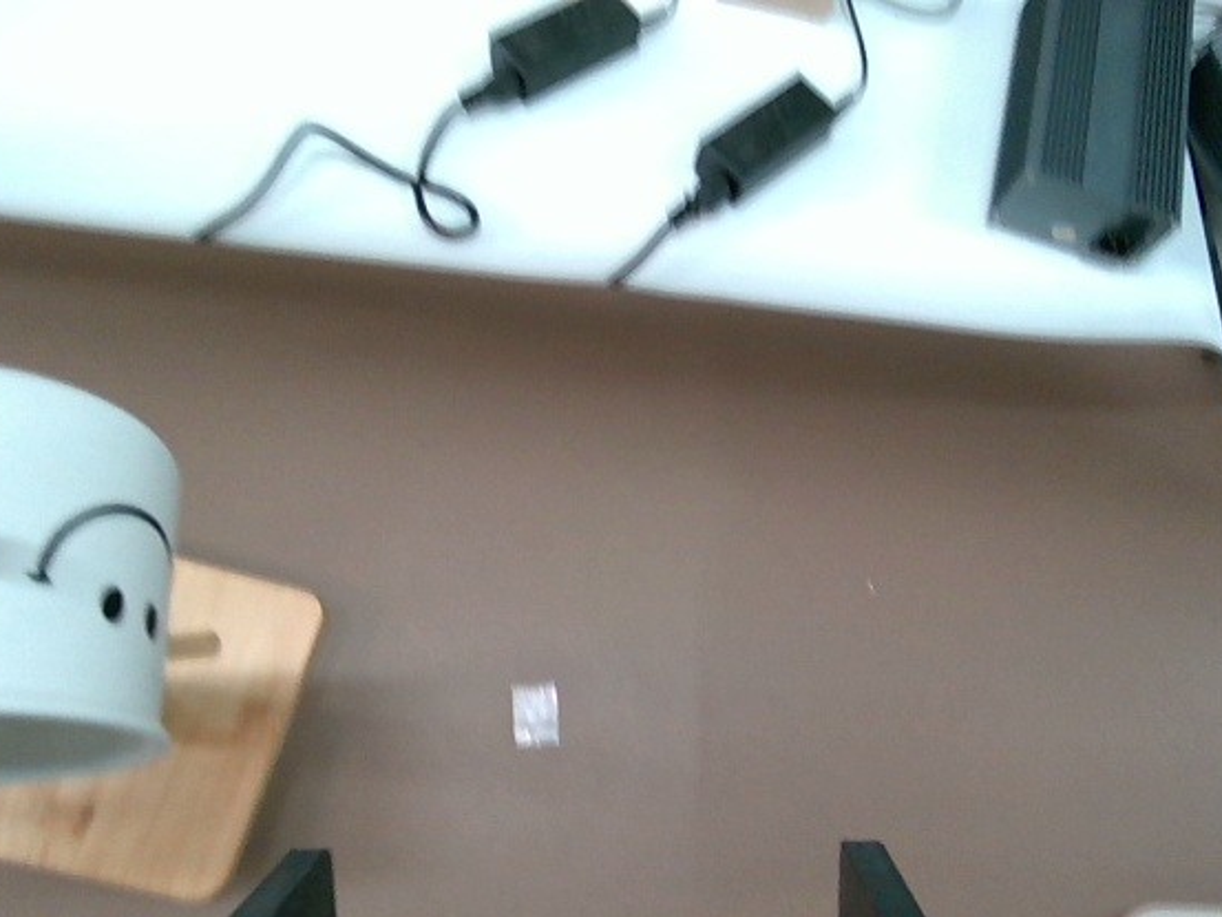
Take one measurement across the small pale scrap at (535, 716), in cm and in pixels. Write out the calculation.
Actual size ~ 3.3 cm
Edges: (535, 686), (535, 747)
Size in the image = 747 - 686 = 61 px
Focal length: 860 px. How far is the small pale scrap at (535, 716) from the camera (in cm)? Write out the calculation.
Depth = focal length * actual size / size in the image = 860 * 3.3 / 61 = 46.5 cm
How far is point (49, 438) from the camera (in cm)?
20.5
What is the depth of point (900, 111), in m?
0.670
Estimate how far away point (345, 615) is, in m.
0.474
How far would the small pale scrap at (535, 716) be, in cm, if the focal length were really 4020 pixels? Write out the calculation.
Depth = focal length * actual size / size in the image = 4020 * 3.3 / 61 = 217.5 cm
